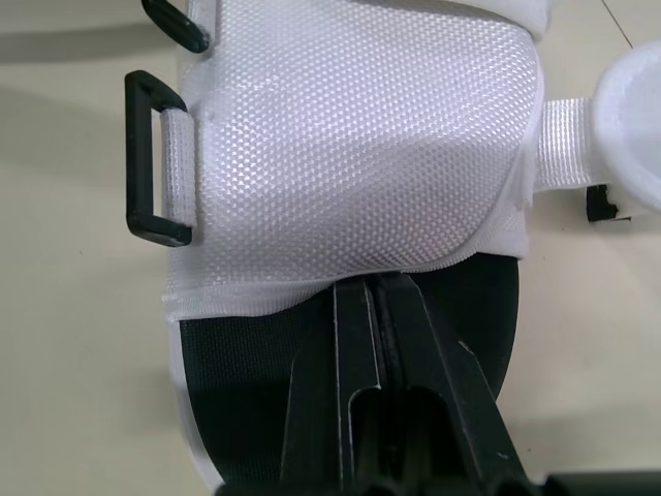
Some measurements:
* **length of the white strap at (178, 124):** 2.3 cm
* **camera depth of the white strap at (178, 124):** 8.1 cm
